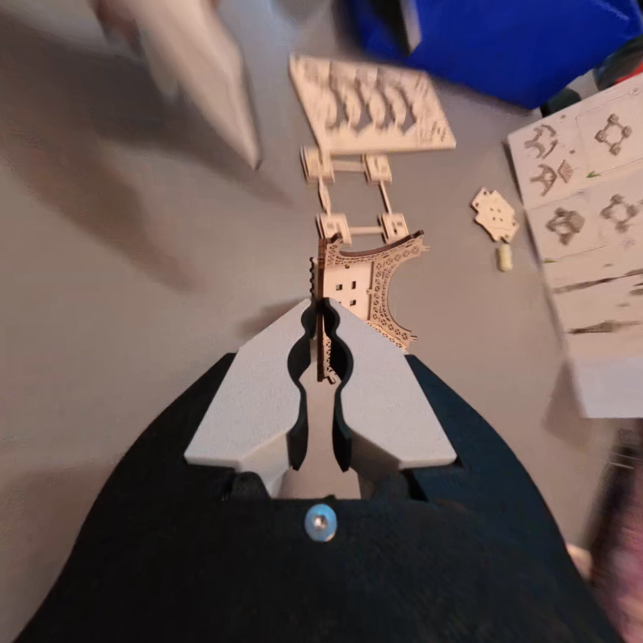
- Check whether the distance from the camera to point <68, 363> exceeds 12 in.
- no
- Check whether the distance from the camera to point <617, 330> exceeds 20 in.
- no
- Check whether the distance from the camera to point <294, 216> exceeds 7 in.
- yes
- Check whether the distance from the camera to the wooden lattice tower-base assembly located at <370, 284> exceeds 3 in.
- yes
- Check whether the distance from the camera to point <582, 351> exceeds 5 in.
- yes
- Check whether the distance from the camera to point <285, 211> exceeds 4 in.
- yes
